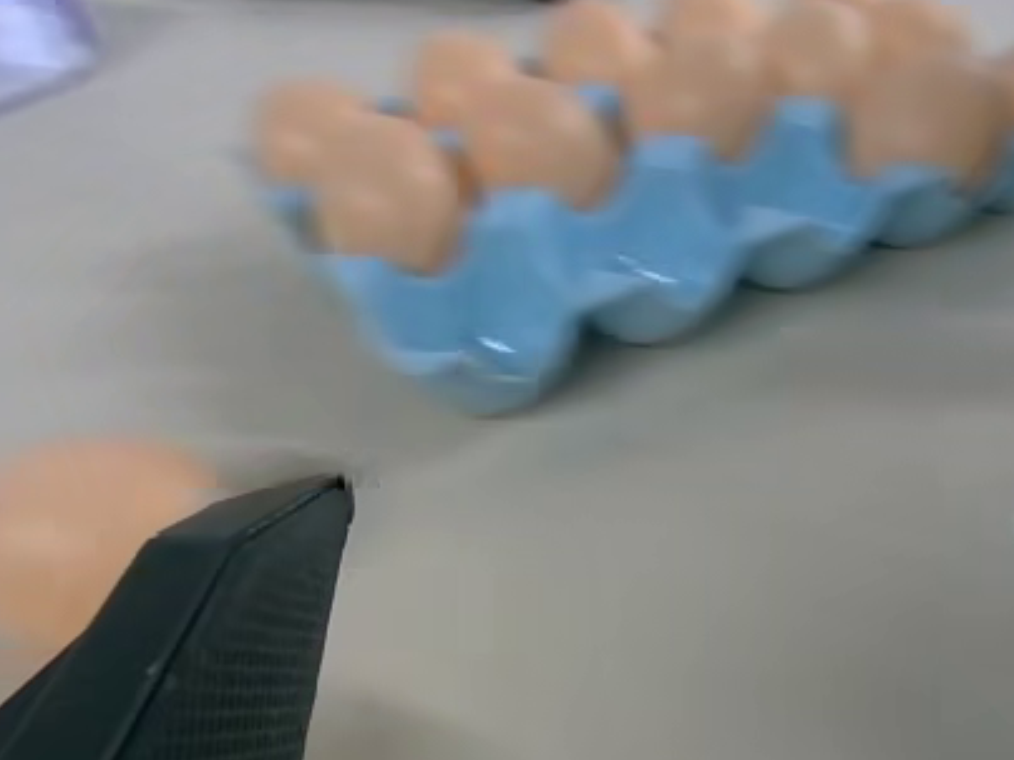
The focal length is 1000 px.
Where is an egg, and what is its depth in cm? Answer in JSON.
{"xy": [934, 109], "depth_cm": 27.8}
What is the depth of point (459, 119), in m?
0.27
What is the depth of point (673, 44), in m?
0.28
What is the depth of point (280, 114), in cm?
27.8
